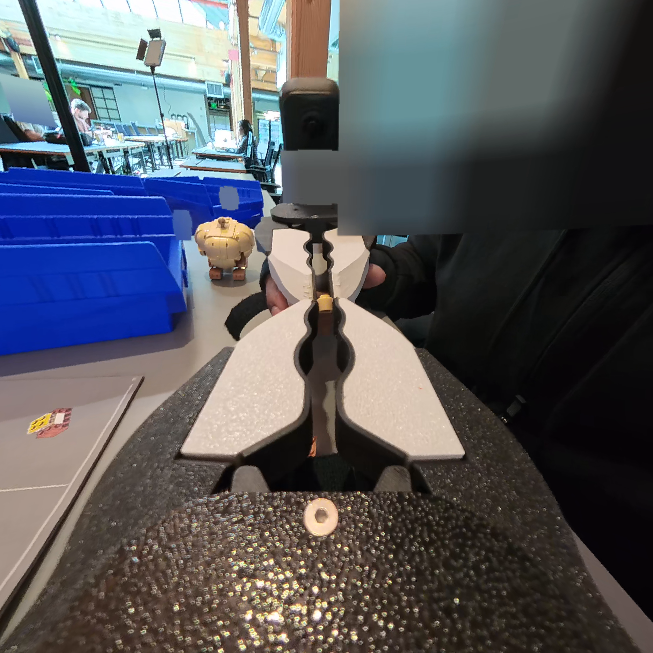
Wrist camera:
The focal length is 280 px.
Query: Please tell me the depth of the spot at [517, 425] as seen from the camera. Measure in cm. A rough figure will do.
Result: 23
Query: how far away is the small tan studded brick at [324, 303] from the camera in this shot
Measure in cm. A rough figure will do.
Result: 14
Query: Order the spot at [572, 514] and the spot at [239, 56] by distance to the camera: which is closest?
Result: spot at [572, 514]
